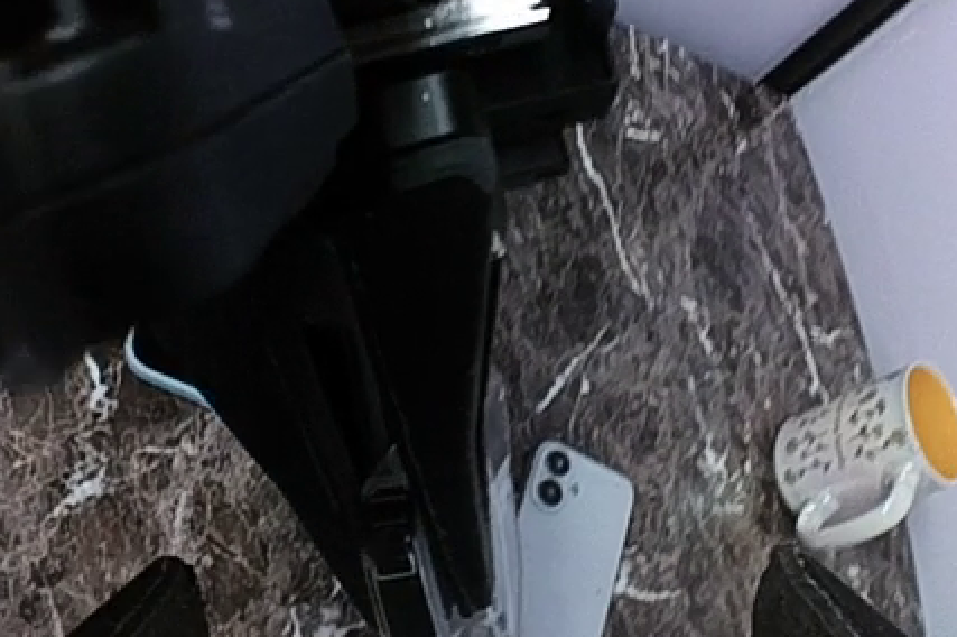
Prompt: Tell me the sideways distance I'd have to cover to line up with the phone at pixel (574, 517).
Response: Right by 5.0 cm

Prompt: The phone at pixel (574, 517) — how far ahead of the fingertips along the approach axis?
Response: 22.2 cm

